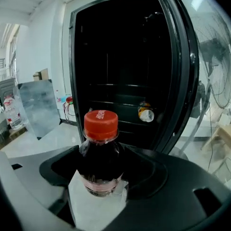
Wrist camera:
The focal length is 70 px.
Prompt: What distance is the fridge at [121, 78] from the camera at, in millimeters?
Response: about 455 mm

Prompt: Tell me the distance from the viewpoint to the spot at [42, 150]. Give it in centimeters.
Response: about 52.9 cm

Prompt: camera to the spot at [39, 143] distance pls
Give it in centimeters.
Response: about 59.5 cm

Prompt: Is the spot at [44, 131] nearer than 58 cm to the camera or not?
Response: no

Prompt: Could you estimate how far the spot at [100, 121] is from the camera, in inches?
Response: about 2.9 in

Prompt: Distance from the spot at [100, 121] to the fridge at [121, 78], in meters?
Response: about 0.465 m

